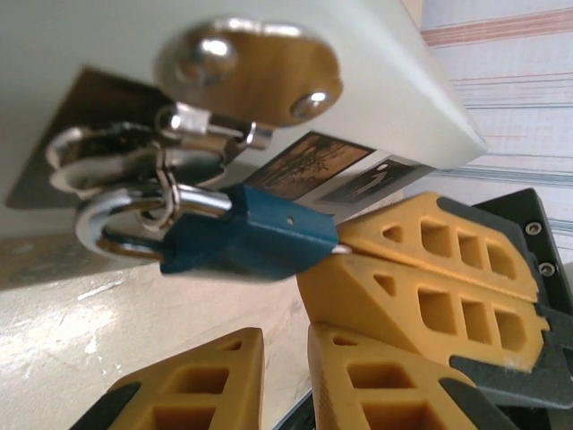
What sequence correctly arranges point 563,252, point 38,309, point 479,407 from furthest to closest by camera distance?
point 563,252, point 38,309, point 479,407

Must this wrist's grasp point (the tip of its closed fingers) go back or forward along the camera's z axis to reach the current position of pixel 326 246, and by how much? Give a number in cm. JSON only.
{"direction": "back", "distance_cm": 1.8}

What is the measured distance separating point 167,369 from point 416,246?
63mm

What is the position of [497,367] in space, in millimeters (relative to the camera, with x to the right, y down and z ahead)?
(50, 36, 80)

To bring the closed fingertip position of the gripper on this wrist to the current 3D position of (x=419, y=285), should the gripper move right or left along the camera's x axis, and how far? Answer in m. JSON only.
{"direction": "right", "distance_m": 0.031}

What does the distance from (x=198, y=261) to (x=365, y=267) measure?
3.7 cm

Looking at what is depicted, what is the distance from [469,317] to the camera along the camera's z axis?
89mm

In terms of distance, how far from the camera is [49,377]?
0.577ft

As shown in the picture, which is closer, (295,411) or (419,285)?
(419,285)

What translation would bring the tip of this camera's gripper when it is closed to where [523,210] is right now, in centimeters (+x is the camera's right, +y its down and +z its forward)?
(8.9, -3.5, 3.6)

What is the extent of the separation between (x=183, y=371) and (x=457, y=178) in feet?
2.095

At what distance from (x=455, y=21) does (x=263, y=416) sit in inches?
25.45

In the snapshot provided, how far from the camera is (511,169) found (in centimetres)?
56.3

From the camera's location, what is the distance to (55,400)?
180 millimetres

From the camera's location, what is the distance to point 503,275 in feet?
0.325

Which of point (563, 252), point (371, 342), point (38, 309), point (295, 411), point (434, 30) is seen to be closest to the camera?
point (371, 342)

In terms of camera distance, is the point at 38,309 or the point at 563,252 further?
the point at 563,252

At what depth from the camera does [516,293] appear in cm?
9.4

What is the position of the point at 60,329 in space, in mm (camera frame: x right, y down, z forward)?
(-114, 60, 177)

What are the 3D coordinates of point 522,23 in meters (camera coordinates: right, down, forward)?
(0.365, -0.288, 0.526)

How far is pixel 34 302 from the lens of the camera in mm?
165

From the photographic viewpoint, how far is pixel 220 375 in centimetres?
7.1

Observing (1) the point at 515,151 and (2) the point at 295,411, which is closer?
(2) the point at 295,411

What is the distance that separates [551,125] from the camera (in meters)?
0.524

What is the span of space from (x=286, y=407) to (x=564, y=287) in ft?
1.117

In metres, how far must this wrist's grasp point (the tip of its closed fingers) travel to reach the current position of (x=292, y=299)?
0.267
